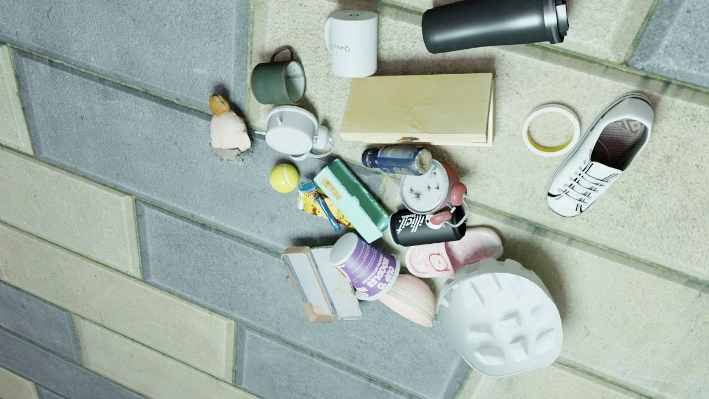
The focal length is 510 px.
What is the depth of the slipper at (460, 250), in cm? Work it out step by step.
Edge pixels: (407, 269), (500, 239)
Physical size across the line of sight ≈ 20.9 cm
Size in the image = √((500 − 407)² + (269 − 239)²) = 98 px
Depth = focal length × physical size / size in the image = 510 × 20.9 / 98 = 108.8 cm
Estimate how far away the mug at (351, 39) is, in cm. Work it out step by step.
Edge pixels: (351, 9), (351, 77)
Physical size across the line of sight ≈ 12.3 cm
Size in the image = 77 − 9 = 68 px
Depth = focal length × physical size / size in the image = 510 × 12.3 / 68 = 92.2 cm
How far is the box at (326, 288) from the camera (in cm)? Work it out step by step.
Edge pixels: (305, 246), (338, 319)
Physical size across the line of sight ≈ 19.3 cm
Size in the image = √((338 − 305)² + (319 − 246)²) = 80 px
Depth = focal length × physical size / size in the image = 510 × 19.3 / 80 = 123.0 cm
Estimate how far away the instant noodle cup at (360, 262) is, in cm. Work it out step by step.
Edge pixels: (330, 250), (392, 286)
Physical size across the line of sight ≈ 15.7 cm
Size in the image = √((392 − 330)² + (286 − 250)²) = 72 px
Depth = focal length × physical size / size in the image = 510 × 15.7 / 72 = 111.2 cm
